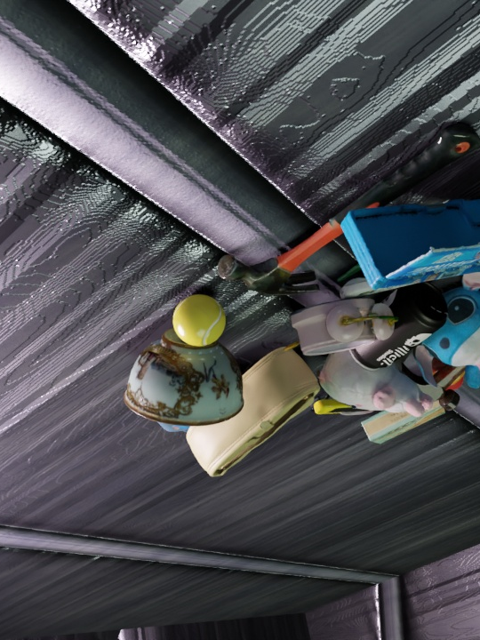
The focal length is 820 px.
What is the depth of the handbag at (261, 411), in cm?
126.0
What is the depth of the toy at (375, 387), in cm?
125.2
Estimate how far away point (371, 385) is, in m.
1.361
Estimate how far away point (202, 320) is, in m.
0.994
